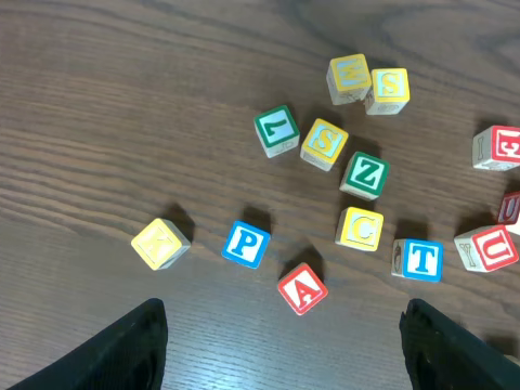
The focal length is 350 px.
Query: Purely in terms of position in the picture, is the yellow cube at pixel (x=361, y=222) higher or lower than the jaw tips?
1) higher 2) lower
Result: 1)
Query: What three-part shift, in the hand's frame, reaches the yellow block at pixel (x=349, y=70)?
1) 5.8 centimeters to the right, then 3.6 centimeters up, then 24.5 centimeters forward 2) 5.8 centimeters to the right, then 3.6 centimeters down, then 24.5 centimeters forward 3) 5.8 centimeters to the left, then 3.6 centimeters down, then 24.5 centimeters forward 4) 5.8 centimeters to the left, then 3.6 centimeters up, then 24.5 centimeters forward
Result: 1)
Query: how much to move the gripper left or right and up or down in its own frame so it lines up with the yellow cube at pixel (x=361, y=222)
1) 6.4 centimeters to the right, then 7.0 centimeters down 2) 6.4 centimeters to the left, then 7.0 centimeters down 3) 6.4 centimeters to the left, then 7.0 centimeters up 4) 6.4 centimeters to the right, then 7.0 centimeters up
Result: 1)
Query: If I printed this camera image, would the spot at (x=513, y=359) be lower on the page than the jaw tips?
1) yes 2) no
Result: 1)
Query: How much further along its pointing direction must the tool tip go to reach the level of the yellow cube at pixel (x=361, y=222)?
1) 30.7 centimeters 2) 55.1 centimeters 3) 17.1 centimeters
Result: 3)
